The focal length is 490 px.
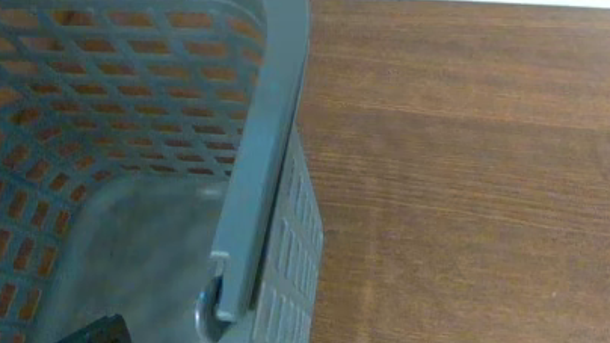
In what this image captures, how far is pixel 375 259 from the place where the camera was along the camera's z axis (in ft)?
1.455

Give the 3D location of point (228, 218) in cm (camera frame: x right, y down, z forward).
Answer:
(-2.8, 1.7, 18.9)

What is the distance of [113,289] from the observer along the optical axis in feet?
1.642

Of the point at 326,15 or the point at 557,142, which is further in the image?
the point at 326,15

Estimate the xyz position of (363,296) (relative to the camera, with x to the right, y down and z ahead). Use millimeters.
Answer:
(52, 111, 432)

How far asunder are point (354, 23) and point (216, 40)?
11.23 inches

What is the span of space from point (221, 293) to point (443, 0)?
470 mm

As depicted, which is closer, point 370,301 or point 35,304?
point 370,301

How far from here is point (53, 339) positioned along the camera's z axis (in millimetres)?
492

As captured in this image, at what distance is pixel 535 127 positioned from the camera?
0.454m

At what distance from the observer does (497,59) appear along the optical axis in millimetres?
495

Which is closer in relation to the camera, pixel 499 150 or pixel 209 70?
pixel 209 70

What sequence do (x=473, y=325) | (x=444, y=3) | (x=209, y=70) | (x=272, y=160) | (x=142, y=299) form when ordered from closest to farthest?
1. (x=272, y=160)
2. (x=209, y=70)
3. (x=473, y=325)
4. (x=142, y=299)
5. (x=444, y=3)

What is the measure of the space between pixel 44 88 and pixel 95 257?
18.3 centimetres

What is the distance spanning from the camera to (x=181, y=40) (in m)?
0.320

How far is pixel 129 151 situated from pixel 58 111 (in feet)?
0.238

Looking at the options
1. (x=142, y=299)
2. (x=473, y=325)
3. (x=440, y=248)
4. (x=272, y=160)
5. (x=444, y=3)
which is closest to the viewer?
(x=272, y=160)

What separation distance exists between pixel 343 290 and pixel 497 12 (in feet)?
1.126

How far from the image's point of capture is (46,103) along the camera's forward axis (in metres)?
0.432

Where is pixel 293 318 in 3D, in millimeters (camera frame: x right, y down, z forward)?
(-7, 98, 333)

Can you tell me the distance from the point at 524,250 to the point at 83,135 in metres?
0.412

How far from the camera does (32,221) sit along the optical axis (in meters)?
0.484

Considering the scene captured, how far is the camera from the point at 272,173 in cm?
19.5
